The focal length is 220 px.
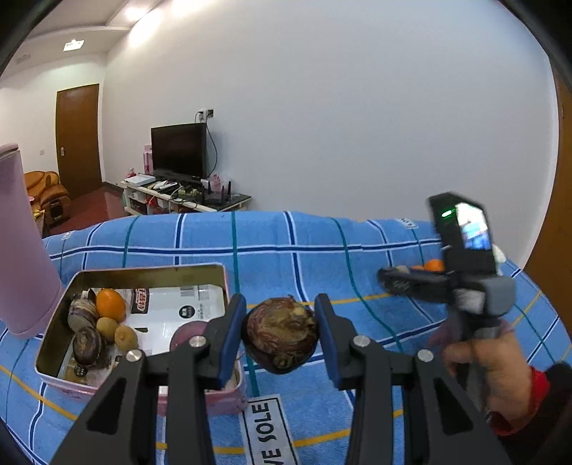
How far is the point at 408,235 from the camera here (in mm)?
339

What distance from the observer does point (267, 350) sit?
0.092m

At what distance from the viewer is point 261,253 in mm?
288

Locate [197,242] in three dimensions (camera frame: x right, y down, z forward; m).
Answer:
(-0.110, -0.003, 0.279)

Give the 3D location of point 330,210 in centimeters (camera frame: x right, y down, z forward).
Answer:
(31.5, -21.4, 134.3)

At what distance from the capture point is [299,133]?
4.022 ft

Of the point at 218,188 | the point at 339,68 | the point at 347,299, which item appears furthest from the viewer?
the point at 218,188

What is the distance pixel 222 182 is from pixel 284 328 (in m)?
1.607

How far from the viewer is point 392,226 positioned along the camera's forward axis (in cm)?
34.5

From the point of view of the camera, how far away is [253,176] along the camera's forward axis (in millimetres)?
1505

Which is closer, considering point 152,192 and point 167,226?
point 167,226

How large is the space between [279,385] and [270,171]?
141.3 cm

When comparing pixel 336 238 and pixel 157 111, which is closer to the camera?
pixel 336 238

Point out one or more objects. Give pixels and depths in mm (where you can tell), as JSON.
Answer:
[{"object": "blue checked cloth", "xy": [286, 243], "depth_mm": 299}, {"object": "dark purple-brown round fruit", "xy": [281, 334], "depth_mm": 95}, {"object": "pink cylinder", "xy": [21, 246]}, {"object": "pink tin box", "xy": [150, 272], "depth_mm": 220}]

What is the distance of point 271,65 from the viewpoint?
3.544 ft

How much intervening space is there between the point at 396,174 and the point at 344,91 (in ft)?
1.849

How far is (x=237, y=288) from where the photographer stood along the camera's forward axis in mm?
269

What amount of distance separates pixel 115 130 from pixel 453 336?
384.7cm
